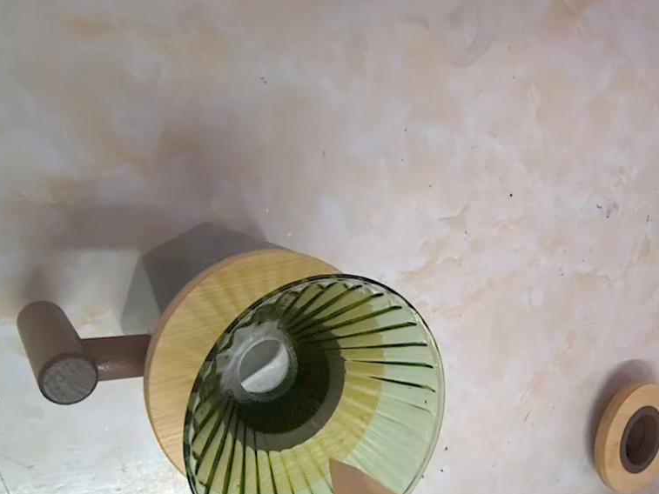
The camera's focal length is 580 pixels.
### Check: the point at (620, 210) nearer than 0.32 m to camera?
no

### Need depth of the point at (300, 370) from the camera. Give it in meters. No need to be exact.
It's 0.27 m away.

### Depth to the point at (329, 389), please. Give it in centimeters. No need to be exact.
About 26 cm from the camera.

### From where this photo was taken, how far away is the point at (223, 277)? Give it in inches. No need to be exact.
Roughly 9 in.

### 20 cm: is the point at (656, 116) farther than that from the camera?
yes

